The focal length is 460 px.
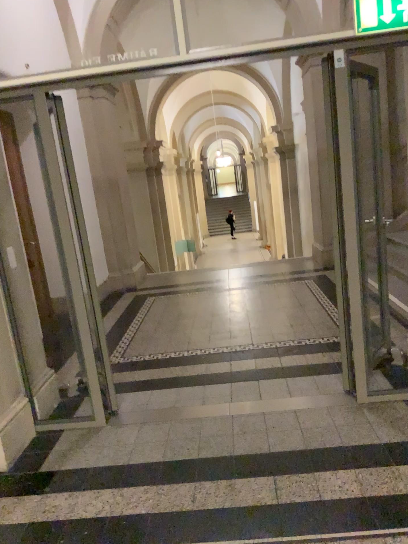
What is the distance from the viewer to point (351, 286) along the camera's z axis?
2.88 m

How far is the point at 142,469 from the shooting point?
2495mm

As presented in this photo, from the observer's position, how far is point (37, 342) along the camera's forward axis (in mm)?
3286

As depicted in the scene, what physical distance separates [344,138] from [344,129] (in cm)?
5

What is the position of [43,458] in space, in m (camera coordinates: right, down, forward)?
(-0.95, 1.10, 2.72)

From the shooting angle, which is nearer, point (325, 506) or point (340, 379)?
point (325, 506)

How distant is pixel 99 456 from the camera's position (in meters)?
2.66

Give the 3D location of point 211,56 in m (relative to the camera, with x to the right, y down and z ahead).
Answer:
(0.04, -1.18, 2.50)

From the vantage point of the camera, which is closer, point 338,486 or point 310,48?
point 338,486

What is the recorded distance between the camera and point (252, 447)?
8.44ft

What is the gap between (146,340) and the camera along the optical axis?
4463mm

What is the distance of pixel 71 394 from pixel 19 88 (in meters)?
2.16

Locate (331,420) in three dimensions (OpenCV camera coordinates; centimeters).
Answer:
(77, 89, 275)

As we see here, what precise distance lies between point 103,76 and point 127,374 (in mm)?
2243

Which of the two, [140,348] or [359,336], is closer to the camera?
[359,336]

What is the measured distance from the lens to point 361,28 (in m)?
2.40

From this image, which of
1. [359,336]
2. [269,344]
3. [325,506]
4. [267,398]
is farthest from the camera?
[269,344]

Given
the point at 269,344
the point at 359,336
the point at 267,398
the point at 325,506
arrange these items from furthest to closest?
1. the point at 269,344
2. the point at 267,398
3. the point at 359,336
4. the point at 325,506

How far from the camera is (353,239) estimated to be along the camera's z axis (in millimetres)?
2816

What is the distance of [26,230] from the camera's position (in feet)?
11.7

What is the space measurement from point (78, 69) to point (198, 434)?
225cm

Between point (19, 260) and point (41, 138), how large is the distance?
89cm

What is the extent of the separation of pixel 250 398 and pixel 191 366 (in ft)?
2.56
